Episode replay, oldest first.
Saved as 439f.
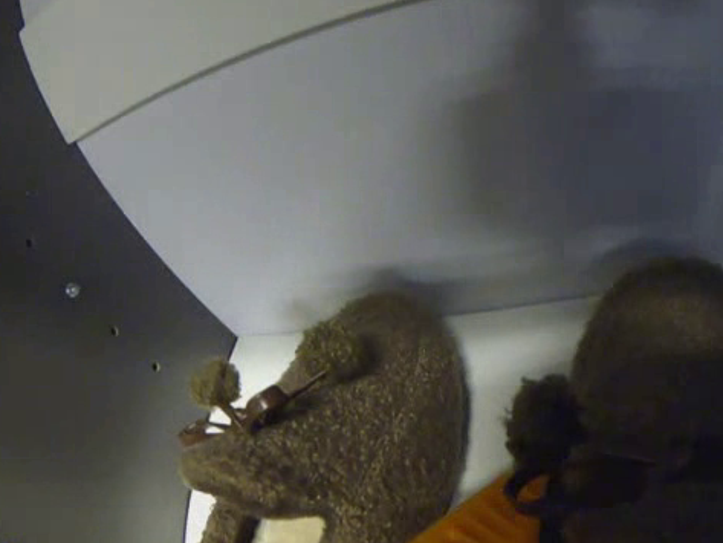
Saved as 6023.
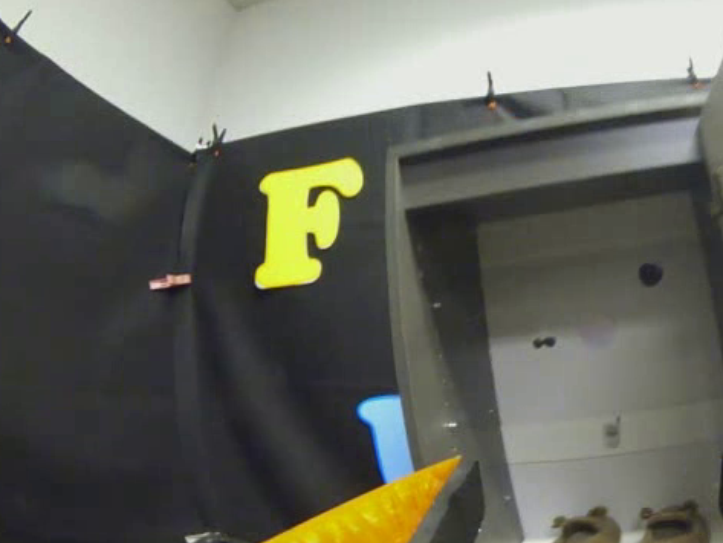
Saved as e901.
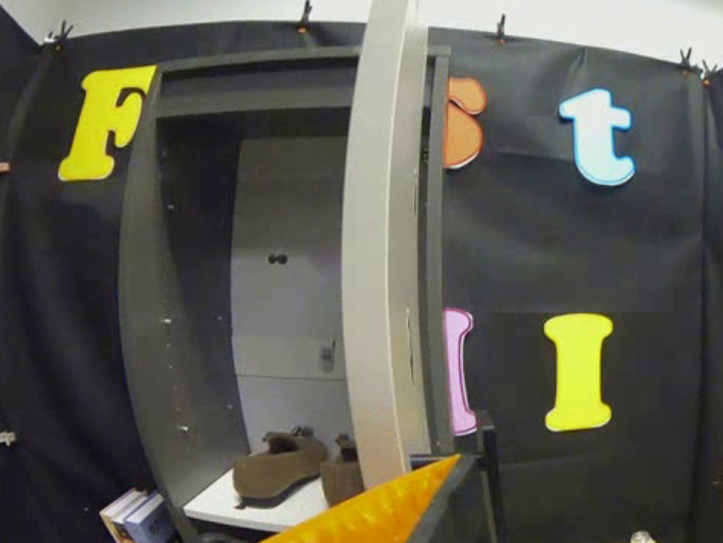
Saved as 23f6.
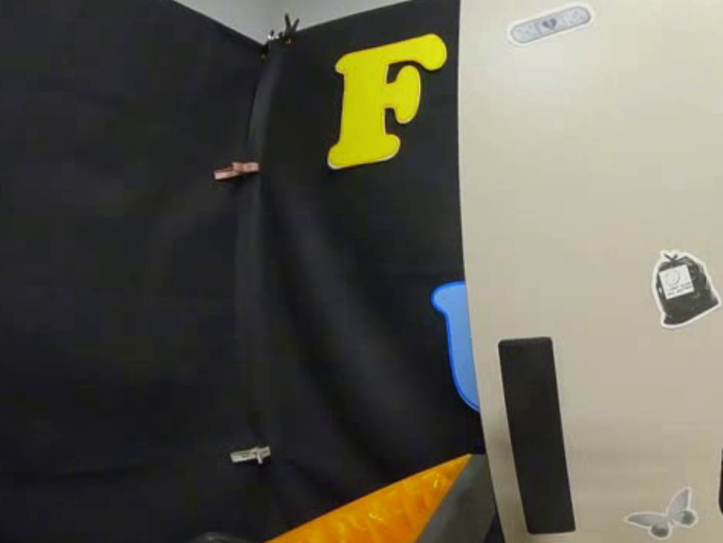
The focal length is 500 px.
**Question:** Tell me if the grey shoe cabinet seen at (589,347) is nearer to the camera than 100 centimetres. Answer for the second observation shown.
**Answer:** Yes

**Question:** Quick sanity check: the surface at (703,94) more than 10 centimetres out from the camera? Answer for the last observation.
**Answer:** Yes

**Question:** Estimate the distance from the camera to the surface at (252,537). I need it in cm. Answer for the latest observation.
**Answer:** Roughly 96.1 centimetres

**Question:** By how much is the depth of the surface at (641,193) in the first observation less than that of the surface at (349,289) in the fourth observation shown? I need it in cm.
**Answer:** 78.9 centimetres

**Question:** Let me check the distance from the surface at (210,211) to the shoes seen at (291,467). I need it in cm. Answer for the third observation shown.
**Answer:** Roughly 43.4 centimetres

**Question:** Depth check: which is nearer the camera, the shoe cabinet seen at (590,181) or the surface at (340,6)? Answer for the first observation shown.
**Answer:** The surface at (340,6)

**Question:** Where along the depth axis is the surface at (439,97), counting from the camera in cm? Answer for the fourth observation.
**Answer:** Roughly 92.8 centimetres

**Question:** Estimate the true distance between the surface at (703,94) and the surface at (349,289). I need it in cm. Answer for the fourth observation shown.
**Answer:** Roughly 76.8 centimetres

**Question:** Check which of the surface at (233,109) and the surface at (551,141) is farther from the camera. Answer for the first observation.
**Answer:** The surface at (233,109)

